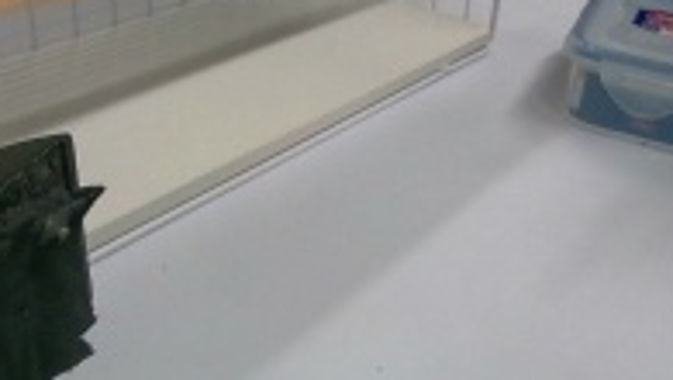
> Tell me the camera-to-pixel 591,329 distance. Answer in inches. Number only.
11.1
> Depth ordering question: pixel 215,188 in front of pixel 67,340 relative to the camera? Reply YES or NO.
NO
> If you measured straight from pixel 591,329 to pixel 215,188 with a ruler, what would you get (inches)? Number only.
6.7
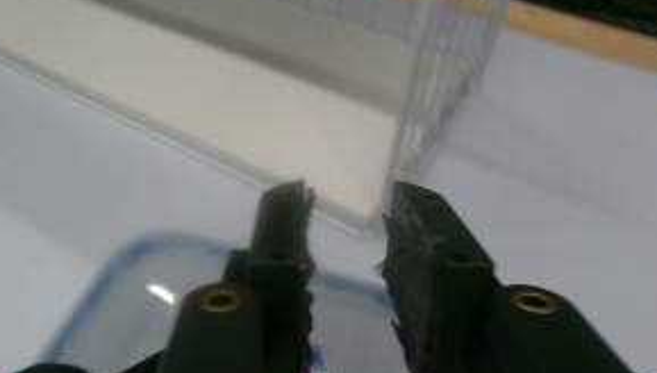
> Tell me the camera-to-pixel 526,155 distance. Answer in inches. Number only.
11.6
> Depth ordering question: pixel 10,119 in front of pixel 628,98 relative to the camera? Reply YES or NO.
YES
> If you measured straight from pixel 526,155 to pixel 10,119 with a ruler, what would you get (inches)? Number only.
12.1
